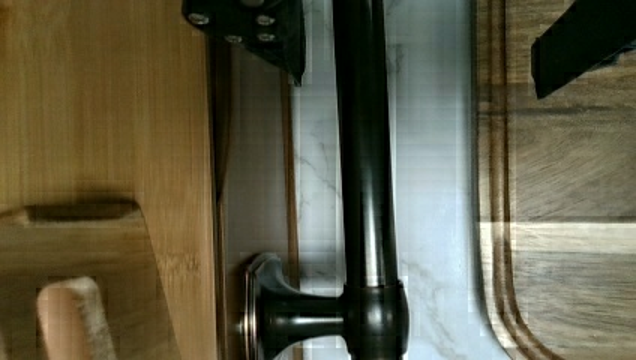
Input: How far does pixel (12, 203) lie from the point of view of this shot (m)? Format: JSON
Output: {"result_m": 0.161}
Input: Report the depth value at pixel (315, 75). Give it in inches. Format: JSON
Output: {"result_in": 10.9}
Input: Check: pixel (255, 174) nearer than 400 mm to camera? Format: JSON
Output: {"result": true}
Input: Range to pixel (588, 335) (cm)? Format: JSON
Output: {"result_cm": 23.4}
